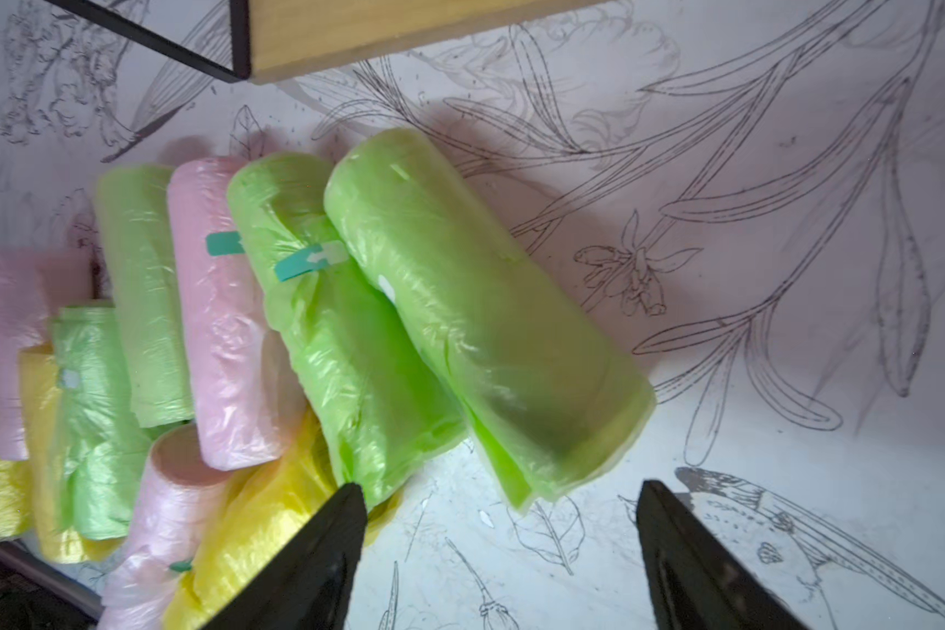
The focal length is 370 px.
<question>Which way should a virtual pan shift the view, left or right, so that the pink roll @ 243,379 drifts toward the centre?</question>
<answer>left</answer>
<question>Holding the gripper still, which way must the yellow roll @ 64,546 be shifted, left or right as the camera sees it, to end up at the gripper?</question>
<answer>right</answer>
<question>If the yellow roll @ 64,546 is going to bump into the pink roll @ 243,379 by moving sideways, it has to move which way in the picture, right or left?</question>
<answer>right</answer>
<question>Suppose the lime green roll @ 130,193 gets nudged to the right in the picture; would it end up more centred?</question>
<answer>yes</answer>
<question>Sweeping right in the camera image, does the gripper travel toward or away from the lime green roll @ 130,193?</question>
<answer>away from</answer>
